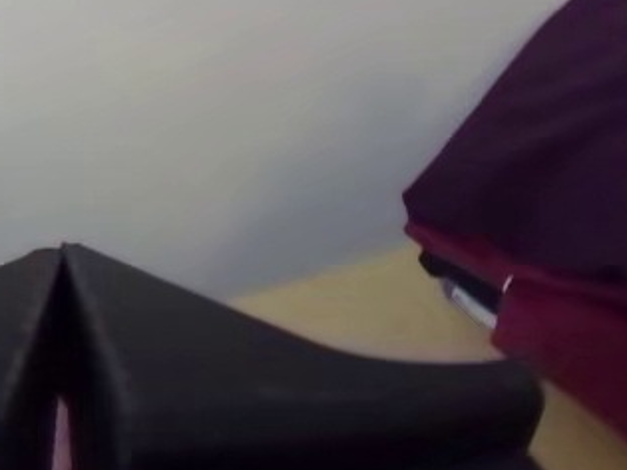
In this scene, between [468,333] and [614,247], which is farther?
[468,333]

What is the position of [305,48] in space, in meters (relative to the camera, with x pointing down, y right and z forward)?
(-0.136, -0.003, 0.498)

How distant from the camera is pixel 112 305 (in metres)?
0.07

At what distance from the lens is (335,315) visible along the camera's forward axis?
0.50m

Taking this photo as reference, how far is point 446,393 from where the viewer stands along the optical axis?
0.155ft

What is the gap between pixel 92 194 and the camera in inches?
21.76

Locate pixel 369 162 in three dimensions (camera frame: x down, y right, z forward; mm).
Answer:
(-57, 46, 561)

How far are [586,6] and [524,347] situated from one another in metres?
0.20

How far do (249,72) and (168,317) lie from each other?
1.491 ft

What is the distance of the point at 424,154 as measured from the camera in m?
0.56

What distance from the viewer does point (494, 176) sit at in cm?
34.2

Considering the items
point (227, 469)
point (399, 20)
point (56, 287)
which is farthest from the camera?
point (399, 20)

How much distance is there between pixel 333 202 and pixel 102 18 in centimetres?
24.3

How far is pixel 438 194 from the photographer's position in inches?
13.98

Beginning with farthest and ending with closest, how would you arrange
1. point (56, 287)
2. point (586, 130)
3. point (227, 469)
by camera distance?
point (586, 130) → point (56, 287) → point (227, 469)

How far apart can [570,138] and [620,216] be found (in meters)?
0.06

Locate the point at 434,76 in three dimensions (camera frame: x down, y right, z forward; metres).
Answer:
(-0.117, 0.099, 0.524)

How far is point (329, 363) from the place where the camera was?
57 millimetres

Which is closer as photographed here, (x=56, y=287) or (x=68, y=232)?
(x=56, y=287)

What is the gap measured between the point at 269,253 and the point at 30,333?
21.42 inches

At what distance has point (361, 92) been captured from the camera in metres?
0.53

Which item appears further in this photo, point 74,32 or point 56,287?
point 74,32

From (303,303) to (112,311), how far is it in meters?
0.45
